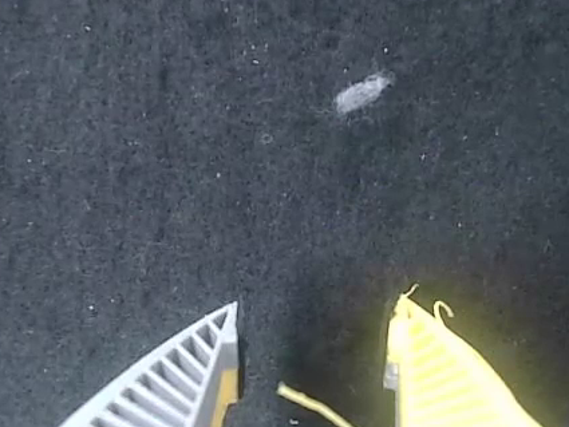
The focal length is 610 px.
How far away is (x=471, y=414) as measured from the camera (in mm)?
92

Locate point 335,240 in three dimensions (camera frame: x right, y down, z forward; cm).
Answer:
(1.2, 0.6, 14.1)

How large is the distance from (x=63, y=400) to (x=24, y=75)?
0.274 ft

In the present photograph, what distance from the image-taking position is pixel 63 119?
0.16 m

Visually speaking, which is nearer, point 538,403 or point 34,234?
point 538,403

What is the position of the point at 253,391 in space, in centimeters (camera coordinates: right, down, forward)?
(-0.7, 4.1, 14.0)

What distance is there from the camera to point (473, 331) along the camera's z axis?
0.13 metres

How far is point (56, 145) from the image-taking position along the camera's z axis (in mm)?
158

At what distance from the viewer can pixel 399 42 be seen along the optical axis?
144mm

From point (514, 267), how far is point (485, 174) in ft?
0.07

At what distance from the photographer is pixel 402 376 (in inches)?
4.11

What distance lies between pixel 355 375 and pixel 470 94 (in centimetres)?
6.9

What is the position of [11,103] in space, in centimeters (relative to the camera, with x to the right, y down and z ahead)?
(-7.1, -2.8, 16.3)

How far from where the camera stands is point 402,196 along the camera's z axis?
139mm

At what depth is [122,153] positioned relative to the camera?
0.15m

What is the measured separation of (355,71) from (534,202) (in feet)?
0.17

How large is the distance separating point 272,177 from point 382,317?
0.04m

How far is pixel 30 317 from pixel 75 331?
1.3 centimetres

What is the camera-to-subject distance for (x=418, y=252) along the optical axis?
0.14 meters
